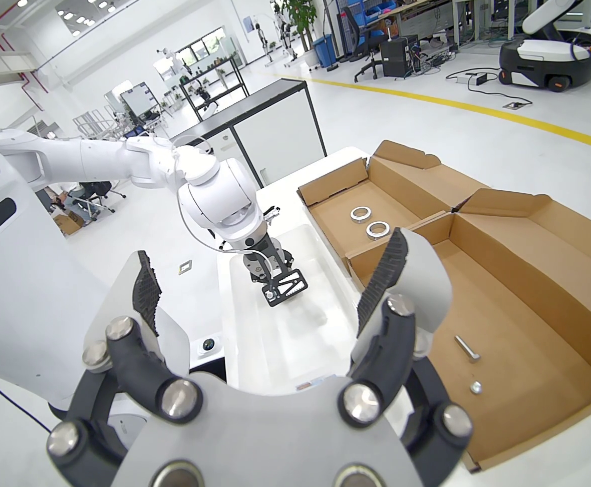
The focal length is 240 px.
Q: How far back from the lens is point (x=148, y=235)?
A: 2.53 m
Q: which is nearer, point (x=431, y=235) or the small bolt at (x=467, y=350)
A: the small bolt at (x=467, y=350)
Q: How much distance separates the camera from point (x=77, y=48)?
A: 4.25 m
